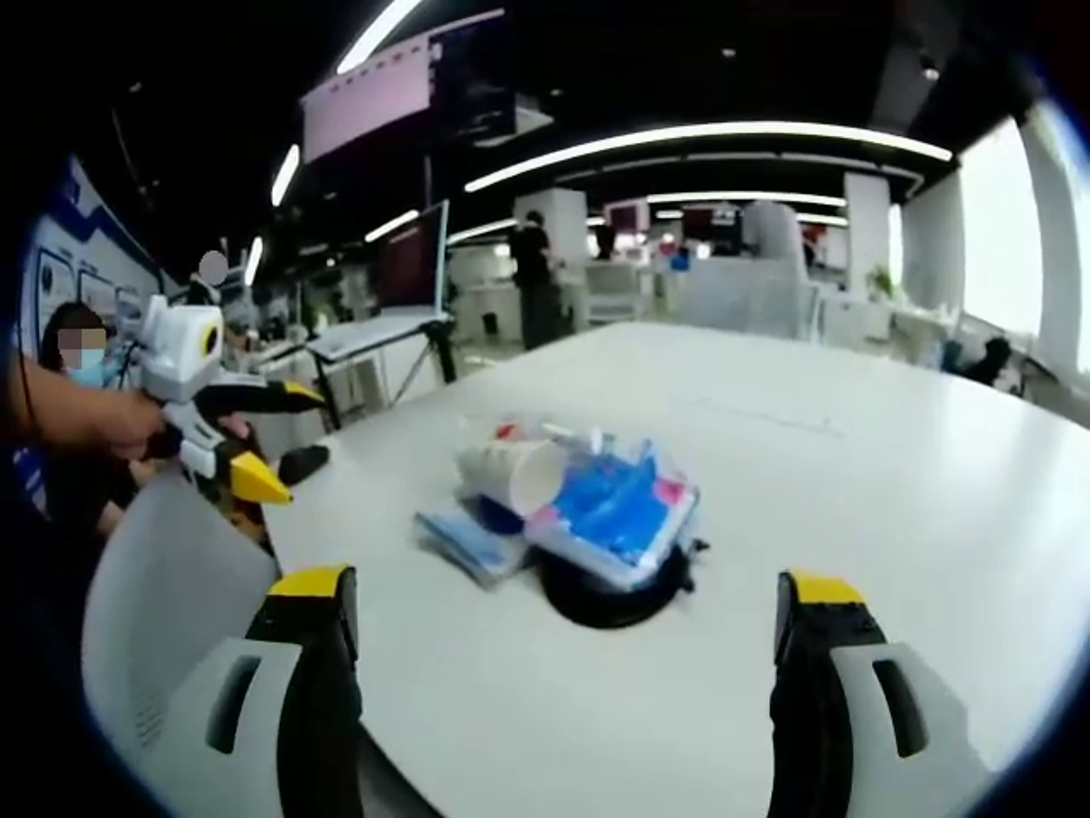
> Ignore everything else; how wide is the white paper cup at x=516, y=472 in m?
Close to 0.06 m.
> Compute the real length of the white paper cup at x=516, y=472. Answer in m.
Looks like 0.10 m.
> From where this photo was taken, how far away is the white strip at x=712, y=128 in m?
Close to 2.65 m.
> What is the true 3D distance from the white strip at x=712, y=128 to the white paper cup at x=516, y=472 in m?
approx 4.20 m
> How far back from the lens is the white paper cup at x=516, y=472 in m?
I'd estimate 0.29 m.
